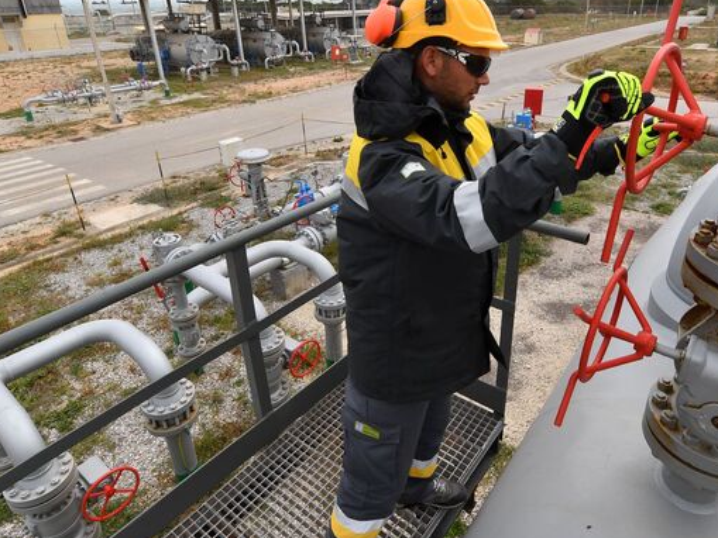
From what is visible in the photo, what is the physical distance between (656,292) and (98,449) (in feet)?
15.5

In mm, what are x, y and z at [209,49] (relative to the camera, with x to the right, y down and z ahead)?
(-6742, -10114, 26710)

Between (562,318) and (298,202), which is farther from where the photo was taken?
(298,202)

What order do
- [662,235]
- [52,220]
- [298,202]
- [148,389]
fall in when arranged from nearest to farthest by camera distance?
[148,389] < [662,235] < [298,202] < [52,220]

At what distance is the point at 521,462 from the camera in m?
2.12

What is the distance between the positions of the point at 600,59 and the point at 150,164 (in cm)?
2504

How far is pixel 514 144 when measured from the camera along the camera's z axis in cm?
242

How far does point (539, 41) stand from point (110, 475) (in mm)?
41253

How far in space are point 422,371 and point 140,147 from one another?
1539cm

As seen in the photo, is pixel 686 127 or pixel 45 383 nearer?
pixel 686 127

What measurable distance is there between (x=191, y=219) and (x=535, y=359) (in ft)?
22.2

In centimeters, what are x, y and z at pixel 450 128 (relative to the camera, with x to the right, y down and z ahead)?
(34, -51, 201)

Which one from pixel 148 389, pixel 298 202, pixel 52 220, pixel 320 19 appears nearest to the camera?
pixel 148 389

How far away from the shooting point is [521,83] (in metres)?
23.5

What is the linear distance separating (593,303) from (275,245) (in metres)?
4.19

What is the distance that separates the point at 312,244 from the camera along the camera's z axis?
21.3 ft

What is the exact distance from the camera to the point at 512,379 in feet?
17.8

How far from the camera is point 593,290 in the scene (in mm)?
6918

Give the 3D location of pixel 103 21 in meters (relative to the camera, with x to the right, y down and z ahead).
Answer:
(-28.85, -28.47, 67.94)

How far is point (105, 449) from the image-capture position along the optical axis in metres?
5.26

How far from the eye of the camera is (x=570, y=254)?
7.94 m

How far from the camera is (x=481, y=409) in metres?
3.52

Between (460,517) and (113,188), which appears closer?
(460,517)
